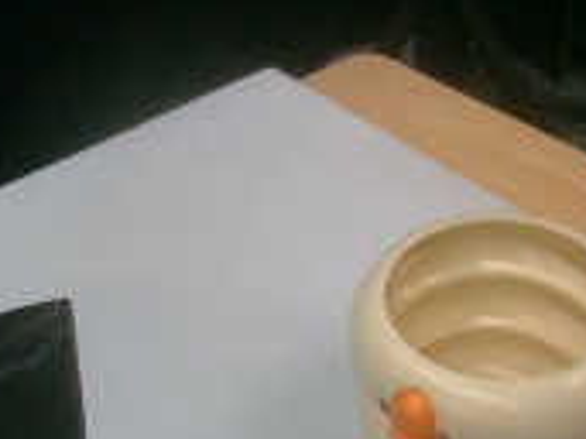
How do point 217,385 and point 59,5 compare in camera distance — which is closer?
point 217,385

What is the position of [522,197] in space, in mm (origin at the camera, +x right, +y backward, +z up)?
(148, -469, 14)

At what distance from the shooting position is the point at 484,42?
4.851 ft

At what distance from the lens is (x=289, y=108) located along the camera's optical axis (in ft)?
1.808

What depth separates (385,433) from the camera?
0.796 ft

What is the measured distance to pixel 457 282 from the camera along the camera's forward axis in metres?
0.284

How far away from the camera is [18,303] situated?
0.423m

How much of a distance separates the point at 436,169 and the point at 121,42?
2.034 feet

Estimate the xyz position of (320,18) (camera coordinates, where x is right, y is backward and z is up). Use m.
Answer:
(0.047, -1.210, 0.314)

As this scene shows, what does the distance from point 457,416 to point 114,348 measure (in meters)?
0.222

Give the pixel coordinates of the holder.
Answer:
(502,375)

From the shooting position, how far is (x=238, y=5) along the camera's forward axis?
107.9 centimetres

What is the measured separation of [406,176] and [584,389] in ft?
0.878

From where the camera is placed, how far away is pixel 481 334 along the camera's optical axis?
0.947ft

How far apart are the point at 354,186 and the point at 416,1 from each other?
1098 mm

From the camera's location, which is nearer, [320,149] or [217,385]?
[217,385]

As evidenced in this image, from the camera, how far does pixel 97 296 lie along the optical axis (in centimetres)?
42.0

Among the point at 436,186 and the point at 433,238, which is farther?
the point at 436,186
